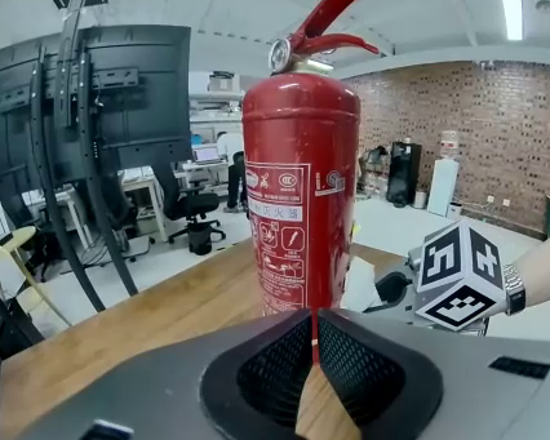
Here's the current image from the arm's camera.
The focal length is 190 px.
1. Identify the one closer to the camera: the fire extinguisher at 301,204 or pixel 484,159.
fire extinguisher at 301,204
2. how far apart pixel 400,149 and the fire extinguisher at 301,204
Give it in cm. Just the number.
331.7
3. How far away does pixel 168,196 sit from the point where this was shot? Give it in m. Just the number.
1.875
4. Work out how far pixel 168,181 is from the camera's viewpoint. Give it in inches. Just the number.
74.5
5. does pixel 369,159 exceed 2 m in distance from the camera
yes
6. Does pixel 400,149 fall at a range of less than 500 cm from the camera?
yes
